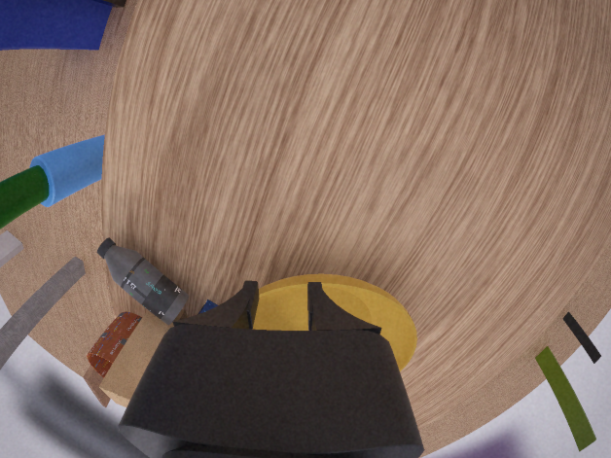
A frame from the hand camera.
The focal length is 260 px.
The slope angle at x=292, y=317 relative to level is 0 degrees.
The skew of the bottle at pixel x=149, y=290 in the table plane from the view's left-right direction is 45 degrees.
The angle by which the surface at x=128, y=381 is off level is 90 degrees.
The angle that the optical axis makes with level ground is 63 degrees.
